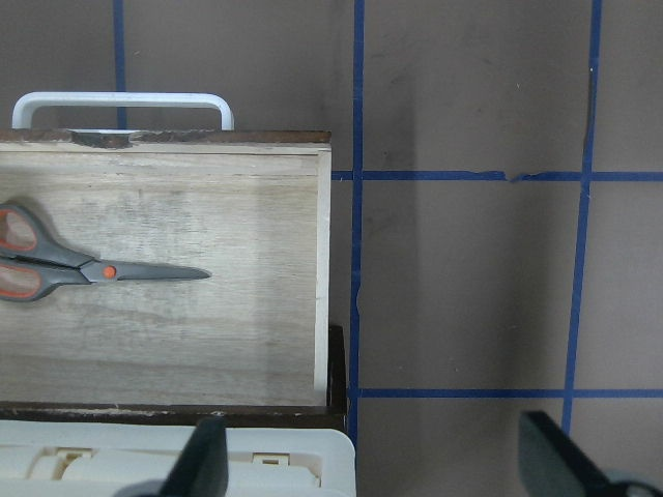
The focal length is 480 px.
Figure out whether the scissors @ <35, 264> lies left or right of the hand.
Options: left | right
left

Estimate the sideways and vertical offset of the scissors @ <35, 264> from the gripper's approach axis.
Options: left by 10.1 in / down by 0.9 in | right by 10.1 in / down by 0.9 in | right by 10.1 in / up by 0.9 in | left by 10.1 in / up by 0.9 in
left by 10.1 in / up by 0.9 in

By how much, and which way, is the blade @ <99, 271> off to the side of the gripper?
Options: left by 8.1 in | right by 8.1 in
left by 8.1 in

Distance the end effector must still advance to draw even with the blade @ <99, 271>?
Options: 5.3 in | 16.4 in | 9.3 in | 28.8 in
9.3 in

